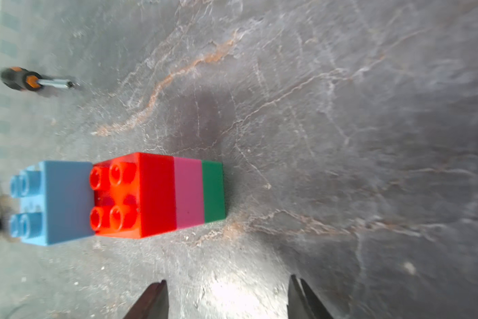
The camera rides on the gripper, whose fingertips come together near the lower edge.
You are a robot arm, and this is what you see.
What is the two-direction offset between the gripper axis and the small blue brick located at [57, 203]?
left 7.0 cm and up 3.4 cm
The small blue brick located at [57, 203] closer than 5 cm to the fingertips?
no
